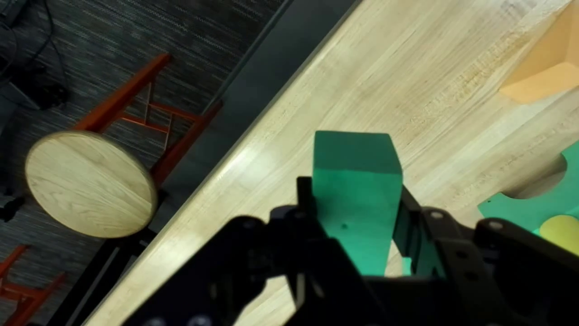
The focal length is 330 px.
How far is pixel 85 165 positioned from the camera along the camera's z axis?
2.727ft

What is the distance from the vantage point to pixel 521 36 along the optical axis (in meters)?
0.342

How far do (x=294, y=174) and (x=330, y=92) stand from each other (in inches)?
4.74

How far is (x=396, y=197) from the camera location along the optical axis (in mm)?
142

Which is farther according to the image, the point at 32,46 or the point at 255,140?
the point at 32,46

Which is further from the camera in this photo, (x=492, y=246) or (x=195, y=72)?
(x=195, y=72)

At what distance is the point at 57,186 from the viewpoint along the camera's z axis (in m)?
0.867

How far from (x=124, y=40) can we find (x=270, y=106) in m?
1.204

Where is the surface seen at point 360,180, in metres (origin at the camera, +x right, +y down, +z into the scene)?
(0.030, 0.007, 0.140)

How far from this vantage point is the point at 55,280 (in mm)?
2054

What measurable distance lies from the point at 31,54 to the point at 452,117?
162.5 cm

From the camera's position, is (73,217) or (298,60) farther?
(298,60)

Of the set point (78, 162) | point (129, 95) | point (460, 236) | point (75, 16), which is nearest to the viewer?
point (460, 236)

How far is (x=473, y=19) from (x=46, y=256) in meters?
2.453

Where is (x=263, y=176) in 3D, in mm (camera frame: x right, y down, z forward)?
(-35, 18, 443)

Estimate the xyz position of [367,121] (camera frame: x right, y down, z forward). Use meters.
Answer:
(0.093, -0.050, 0.396)

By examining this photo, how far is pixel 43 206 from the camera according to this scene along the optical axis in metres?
0.903

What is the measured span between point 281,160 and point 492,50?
10.42 inches

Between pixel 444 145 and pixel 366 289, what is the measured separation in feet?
1.231

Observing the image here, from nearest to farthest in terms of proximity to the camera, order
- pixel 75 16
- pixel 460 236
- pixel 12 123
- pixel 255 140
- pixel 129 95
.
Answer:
pixel 460 236 → pixel 255 140 → pixel 129 95 → pixel 75 16 → pixel 12 123

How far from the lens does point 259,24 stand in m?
1.260

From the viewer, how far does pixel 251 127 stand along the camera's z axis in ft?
1.392

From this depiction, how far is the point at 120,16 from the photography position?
1.285m
